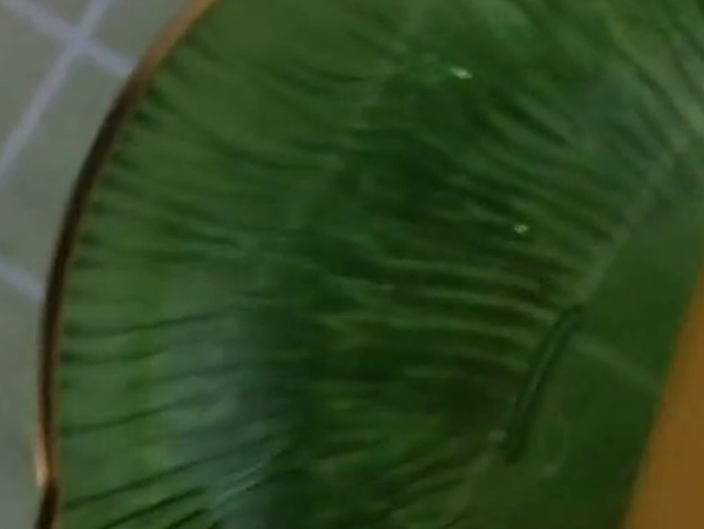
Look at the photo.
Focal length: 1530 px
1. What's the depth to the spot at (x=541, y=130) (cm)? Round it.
26cm.
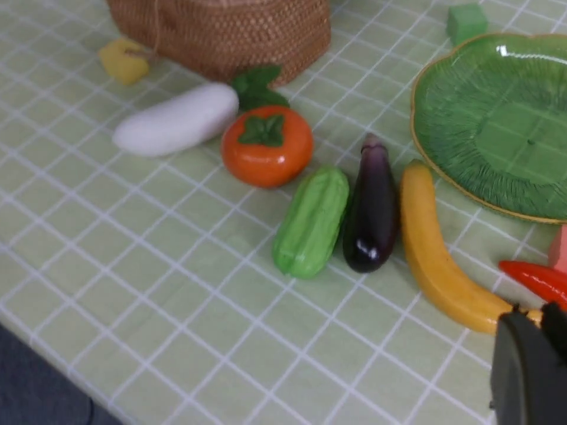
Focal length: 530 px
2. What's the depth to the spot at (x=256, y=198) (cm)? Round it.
52cm.
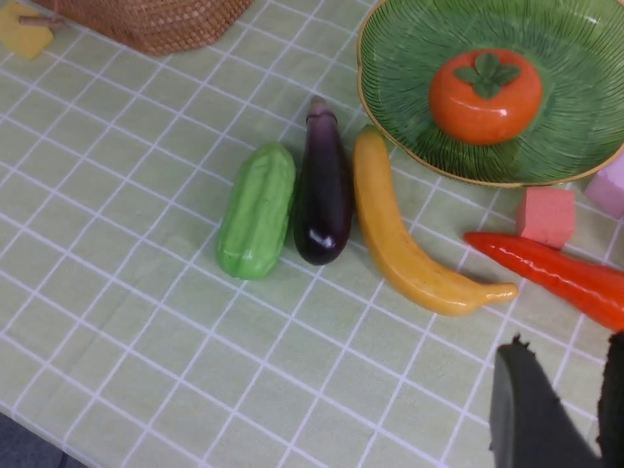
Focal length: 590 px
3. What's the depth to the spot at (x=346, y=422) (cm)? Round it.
42cm.
